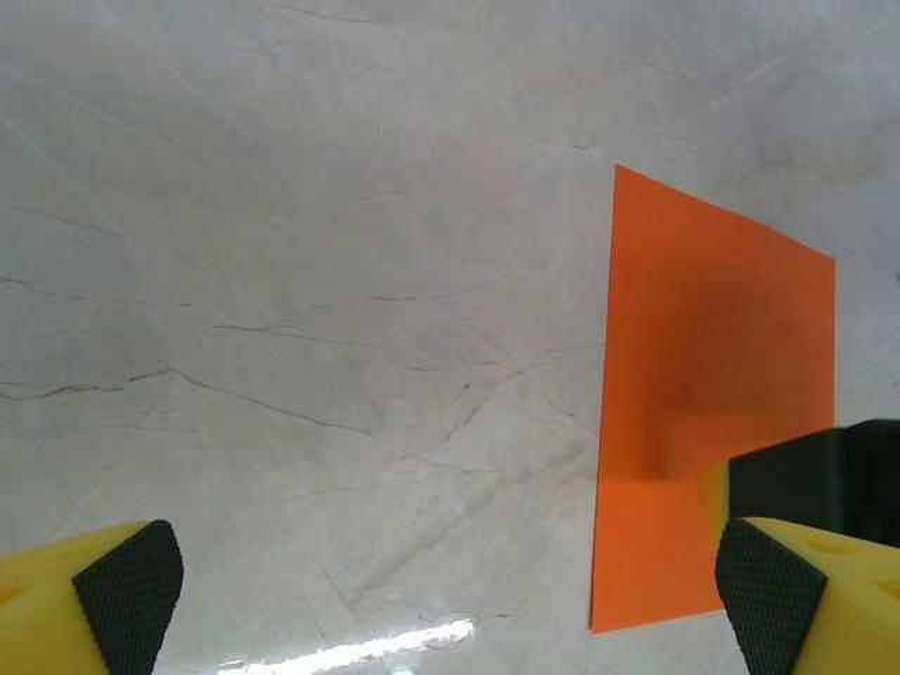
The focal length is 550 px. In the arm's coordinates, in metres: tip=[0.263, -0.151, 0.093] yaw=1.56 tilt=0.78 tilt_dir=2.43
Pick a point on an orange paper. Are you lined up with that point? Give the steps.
Orange paper: at (720, 366)
Going straight down, the gripper lands at: (299, 488)
Gap right in the image ≈ 0.203 m
Gap up in the image ≈ 0.039 m
Image right, in the arm's axes = (cos(yaw), sin(yaw)) = (cos(1.56), sin(1.56)) = (0.011, 1.000)
Image up, in the arm's axes = (-sin(yaw), cos(yaw)) = (-1.000, 0.011)
Move = gap right · image right + gap up · image up = 0.203 · (0.011, 1.000) + 0.039 · (-1.000, 0.011) = (-0.037, 0.203) m
Goal = tip + move = (0.263, -0.151) + (-0.037, 0.203) = (0.226, 0.052) m
Distance to move = √((-0.037)² + 0.203²) = 0.206 m
Lined up (within 0.02 m)? 0.206 ≥ 0.02, so no
